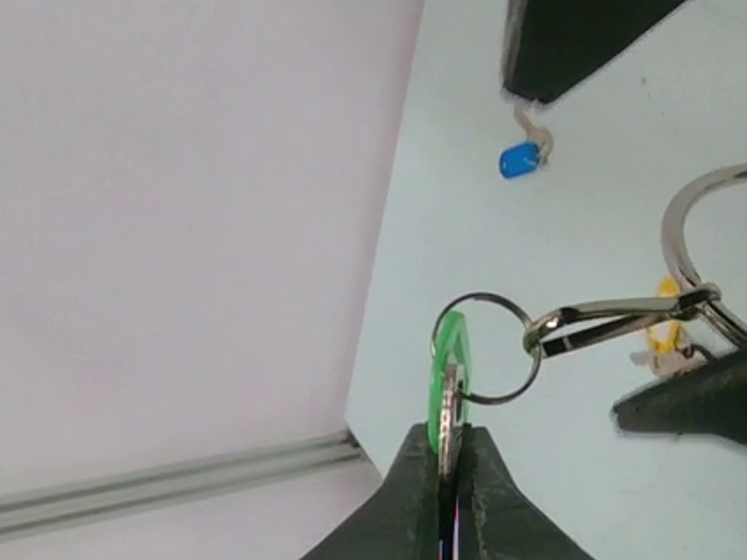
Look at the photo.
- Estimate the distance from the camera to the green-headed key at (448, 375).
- 123 mm
